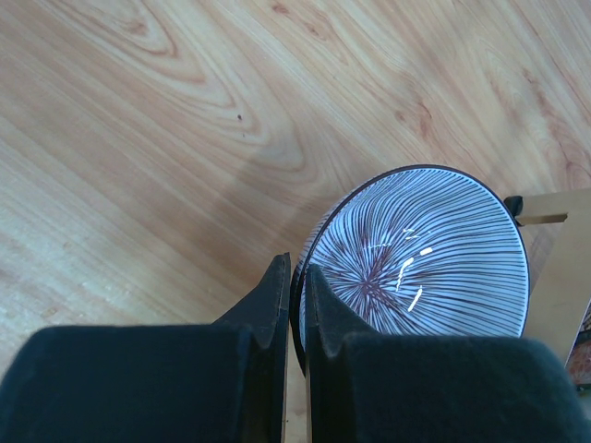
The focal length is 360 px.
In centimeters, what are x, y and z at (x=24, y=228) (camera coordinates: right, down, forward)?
(-11.5, 0.1, 14.8)

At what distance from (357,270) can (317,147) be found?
0.075m

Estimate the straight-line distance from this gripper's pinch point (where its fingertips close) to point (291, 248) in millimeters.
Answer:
47

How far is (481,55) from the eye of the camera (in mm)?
266

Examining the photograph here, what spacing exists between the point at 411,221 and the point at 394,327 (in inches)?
2.15

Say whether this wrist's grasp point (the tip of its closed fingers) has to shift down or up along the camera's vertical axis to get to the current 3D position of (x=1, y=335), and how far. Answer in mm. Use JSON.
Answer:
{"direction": "down", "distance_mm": 26}

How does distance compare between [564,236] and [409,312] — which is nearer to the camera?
[409,312]

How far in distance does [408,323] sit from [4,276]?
0.182 m

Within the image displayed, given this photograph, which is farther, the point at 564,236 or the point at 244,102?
the point at 564,236

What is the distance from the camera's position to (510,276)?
0.174m

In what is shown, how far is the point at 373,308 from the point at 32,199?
0.161 meters

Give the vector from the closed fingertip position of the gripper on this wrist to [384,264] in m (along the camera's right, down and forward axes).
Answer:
(0.043, 0.001, 0.032)

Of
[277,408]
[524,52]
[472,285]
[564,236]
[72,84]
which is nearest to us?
[277,408]

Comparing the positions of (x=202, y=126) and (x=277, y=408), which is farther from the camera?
(x=202, y=126)

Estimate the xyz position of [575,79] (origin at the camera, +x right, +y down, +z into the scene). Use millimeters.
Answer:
(241, -127, 313)

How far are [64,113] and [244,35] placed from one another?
9.7cm

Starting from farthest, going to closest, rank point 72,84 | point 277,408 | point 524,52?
point 524,52 > point 72,84 > point 277,408

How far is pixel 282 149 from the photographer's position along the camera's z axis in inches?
7.75

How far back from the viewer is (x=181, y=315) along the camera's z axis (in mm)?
171

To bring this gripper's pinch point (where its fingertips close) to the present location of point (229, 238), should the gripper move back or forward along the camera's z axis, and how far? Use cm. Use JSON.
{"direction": "forward", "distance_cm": 3.3}

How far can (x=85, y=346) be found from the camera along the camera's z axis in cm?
3.4

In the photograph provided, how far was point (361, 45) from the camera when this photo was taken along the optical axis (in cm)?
22.2

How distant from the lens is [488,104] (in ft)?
0.874

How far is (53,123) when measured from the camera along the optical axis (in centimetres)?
15.4

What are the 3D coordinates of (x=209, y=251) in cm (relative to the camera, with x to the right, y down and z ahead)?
(-4.5, 1.3, 17.8)

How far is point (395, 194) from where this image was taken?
0.165 metres

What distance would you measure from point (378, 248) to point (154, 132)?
0.398ft
